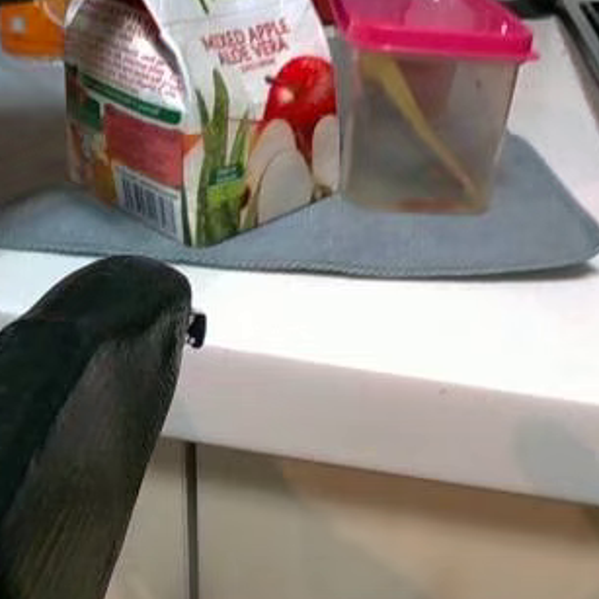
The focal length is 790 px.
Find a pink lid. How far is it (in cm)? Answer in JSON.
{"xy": [387, 14], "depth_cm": 27.0}
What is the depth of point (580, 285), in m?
0.243
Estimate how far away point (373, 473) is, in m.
0.237
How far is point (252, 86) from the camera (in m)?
0.251
